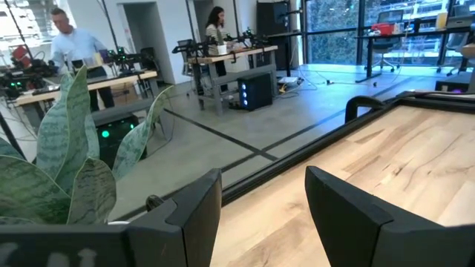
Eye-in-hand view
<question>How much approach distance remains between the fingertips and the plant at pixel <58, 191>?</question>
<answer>4.9 centimetres.</answer>
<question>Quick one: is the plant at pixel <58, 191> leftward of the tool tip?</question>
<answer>Yes.</answer>
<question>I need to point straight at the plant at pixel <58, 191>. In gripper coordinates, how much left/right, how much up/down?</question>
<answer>Left by 14.0 centimetres, then down by 4.0 centimetres.</answer>
